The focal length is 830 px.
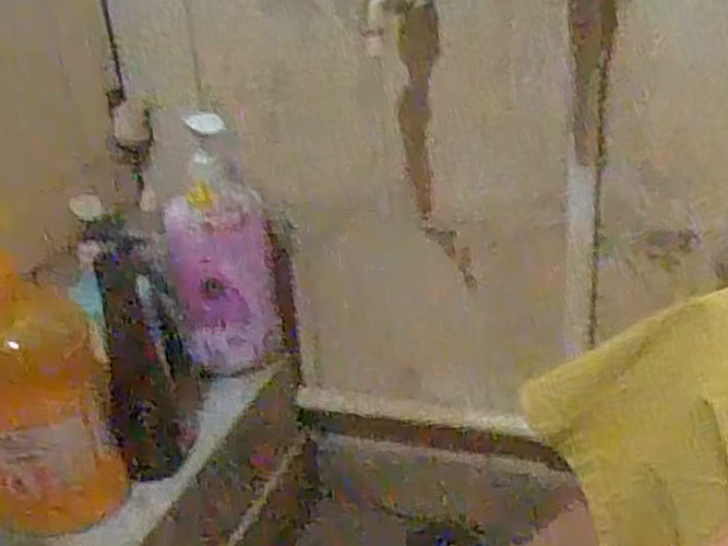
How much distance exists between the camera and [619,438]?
57.1 centimetres

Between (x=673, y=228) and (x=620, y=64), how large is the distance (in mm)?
159

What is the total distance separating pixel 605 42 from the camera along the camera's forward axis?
64.6 centimetres

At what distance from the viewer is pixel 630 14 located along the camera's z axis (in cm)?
63.8

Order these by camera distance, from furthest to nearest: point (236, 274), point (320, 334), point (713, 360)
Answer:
point (320, 334), point (236, 274), point (713, 360)

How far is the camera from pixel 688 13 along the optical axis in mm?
646

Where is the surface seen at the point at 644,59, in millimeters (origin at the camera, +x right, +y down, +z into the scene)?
(226, -172, 667)

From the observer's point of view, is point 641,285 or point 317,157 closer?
point 641,285

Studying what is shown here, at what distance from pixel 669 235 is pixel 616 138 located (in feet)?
0.338

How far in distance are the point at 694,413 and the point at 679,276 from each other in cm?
25.1

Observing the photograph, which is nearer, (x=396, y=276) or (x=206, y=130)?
(x=206, y=130)

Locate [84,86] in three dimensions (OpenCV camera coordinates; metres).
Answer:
(-0.270, -0.179, 0.805)

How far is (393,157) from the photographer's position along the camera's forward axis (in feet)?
2.742

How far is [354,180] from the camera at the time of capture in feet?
2.853

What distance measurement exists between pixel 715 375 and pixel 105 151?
2.064ft

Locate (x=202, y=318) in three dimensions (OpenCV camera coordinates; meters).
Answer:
(-0.162, 0.046, 0.837)

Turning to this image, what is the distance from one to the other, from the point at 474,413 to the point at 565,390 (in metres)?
0.288

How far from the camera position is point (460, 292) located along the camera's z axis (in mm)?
978

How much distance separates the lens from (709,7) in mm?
645

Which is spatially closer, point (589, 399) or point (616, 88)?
point (589, 399)

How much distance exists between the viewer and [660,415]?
0.543 m

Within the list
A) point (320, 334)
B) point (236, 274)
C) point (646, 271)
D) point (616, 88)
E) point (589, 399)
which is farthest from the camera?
point (320, 334)

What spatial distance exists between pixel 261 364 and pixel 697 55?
51.6 cm
